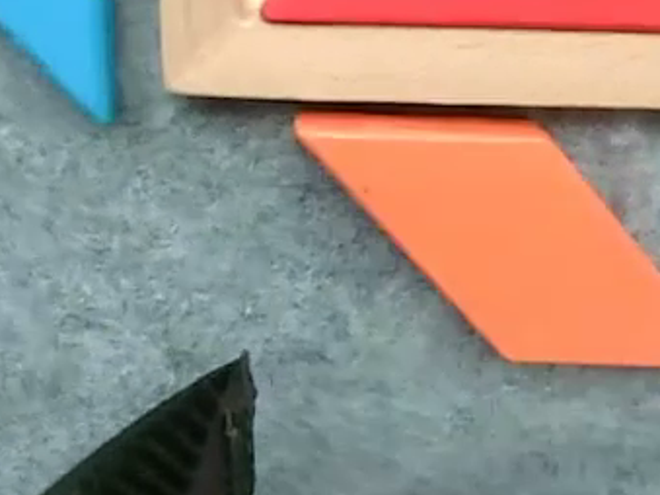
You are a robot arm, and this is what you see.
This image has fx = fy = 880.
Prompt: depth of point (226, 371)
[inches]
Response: Looks like 4.9in.

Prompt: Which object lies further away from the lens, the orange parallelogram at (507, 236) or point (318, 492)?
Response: point (318, 492)

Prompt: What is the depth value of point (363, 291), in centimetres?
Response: The camera is 13.8cm from point (363, 291).

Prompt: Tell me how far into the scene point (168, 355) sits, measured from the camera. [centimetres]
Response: Somewhere near 14.3cm.

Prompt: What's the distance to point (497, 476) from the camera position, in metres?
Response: Approximately 0.153m.

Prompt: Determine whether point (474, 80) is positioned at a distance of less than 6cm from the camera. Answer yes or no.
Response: No.

